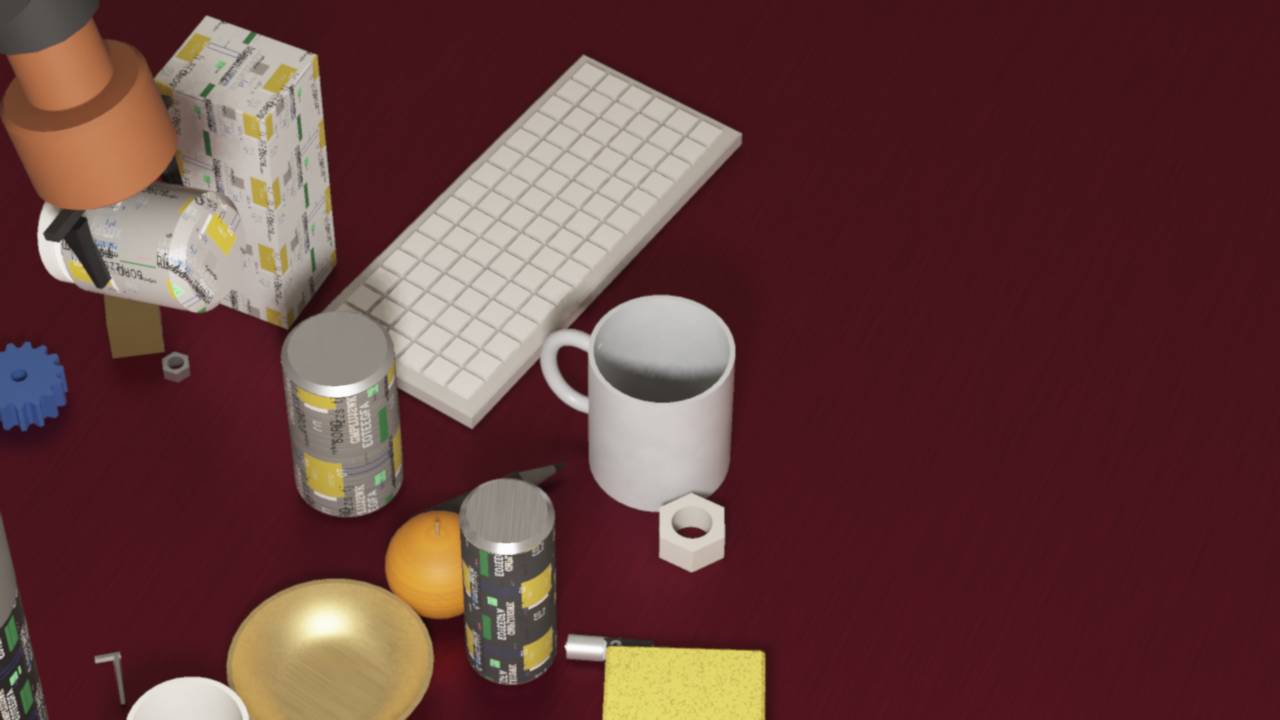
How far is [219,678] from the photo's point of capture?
1858mm

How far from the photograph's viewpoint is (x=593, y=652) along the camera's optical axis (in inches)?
73.18

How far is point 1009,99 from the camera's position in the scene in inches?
85.51

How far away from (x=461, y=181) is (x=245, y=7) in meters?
0.238

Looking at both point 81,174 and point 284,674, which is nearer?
point 81,174

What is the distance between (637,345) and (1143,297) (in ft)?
1.133

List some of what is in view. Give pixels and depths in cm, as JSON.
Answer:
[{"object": "can", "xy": [509, 580], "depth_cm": 177.5}, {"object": "gear", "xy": [30, 386], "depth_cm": 197.2}]

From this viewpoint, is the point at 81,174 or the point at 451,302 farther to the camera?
the point at 451,302

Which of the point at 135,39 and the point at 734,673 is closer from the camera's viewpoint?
the point at 734,673

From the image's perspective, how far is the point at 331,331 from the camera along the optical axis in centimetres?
187.0

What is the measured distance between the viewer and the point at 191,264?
5.455 feet

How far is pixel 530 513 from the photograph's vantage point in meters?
1.770

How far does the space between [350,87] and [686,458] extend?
0.426 m

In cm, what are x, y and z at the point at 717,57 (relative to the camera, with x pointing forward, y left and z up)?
(219.5, -5.3, 20.8)

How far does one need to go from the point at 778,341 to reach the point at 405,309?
23.8cm

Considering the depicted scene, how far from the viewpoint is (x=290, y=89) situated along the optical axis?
190.6 centimetres

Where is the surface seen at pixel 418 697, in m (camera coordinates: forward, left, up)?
(1.814, 0.126, -0.192)

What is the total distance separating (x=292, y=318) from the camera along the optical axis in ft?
6.663
